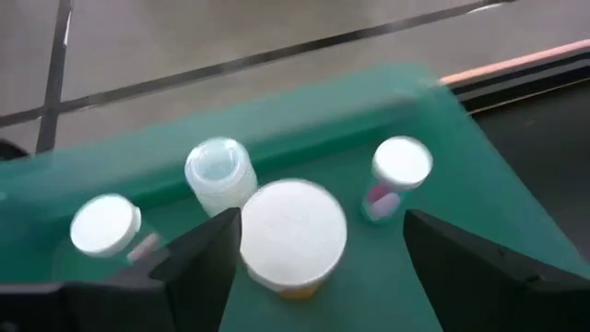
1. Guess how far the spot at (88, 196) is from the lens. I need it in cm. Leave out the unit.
17.2
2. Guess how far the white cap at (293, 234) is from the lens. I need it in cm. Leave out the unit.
12.5
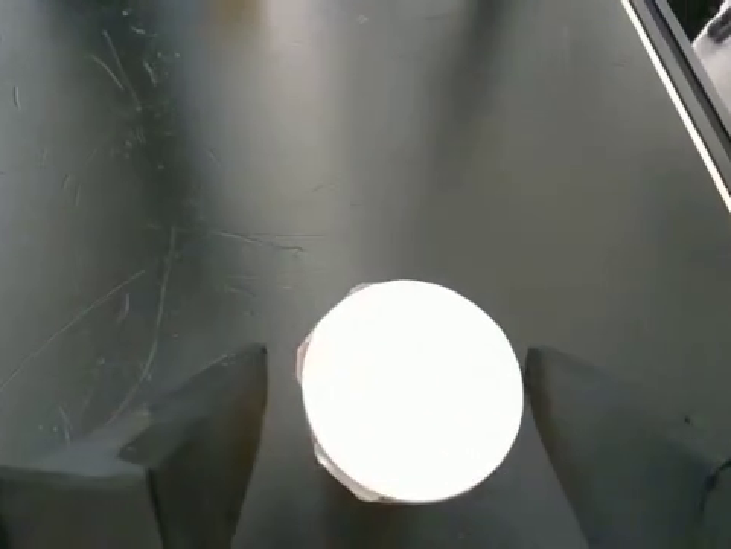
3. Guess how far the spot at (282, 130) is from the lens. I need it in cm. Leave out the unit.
20.5
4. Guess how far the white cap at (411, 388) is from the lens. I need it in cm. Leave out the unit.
10.0
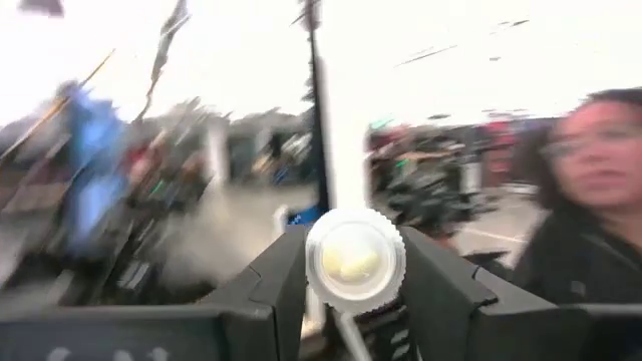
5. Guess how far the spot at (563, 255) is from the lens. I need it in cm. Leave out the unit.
64.8
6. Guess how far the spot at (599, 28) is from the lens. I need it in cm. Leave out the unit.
299.9
